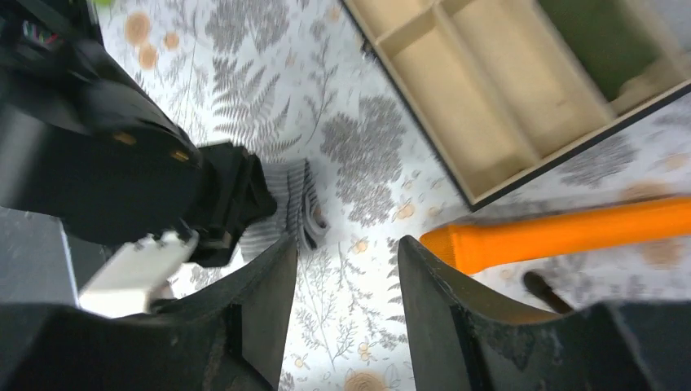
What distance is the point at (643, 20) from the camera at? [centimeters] 25.3
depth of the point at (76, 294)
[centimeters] 46.4
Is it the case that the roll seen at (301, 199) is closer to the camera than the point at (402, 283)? no
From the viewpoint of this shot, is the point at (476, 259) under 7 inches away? no
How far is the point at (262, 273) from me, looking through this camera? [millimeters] 100
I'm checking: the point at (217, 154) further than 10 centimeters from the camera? yes
